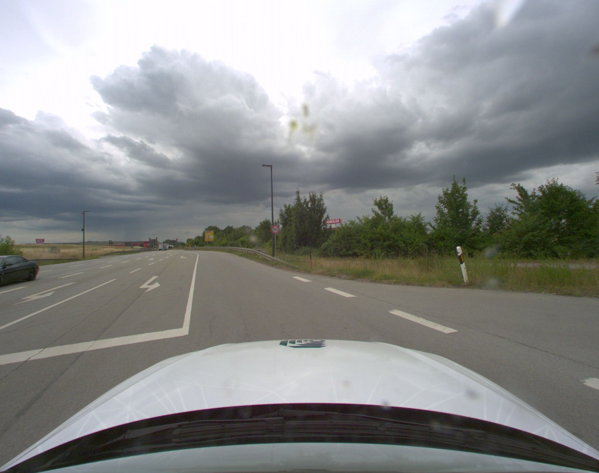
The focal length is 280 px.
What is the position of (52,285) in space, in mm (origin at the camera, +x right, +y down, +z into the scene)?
(-10662, 2075, 12058)

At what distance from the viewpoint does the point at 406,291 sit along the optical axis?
709 cm

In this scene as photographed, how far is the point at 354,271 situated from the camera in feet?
35.8

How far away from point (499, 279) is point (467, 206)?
1186 centimetres

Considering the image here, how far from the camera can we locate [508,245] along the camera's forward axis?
15.8 metres

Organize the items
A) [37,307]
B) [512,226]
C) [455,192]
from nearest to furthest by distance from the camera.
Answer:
[37,307], [512,226], [455,192]

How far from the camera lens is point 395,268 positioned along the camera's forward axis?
11.1 meters

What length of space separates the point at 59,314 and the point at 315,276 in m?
7.54

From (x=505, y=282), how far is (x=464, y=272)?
1073 millimetres

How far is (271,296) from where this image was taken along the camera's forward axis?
754 centimetres

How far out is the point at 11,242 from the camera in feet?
95.5

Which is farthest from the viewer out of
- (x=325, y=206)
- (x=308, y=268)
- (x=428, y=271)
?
(x=325, y=206)

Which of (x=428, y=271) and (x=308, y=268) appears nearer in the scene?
(x=428, y=271)

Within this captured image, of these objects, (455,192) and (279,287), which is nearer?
(279,287)

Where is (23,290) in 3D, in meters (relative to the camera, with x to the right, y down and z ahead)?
(-10.76, 2.07, 10.89)

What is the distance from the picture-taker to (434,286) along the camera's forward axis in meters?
7.75

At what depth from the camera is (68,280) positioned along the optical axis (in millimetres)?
13528

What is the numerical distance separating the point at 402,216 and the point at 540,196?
25.9ft

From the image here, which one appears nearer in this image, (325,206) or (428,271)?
(428,271)

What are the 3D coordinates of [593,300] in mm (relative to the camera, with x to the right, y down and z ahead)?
(5840, 1252, 5560)

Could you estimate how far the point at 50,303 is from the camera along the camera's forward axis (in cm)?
804

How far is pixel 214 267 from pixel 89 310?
10.3 metres

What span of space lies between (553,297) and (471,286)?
175 cm
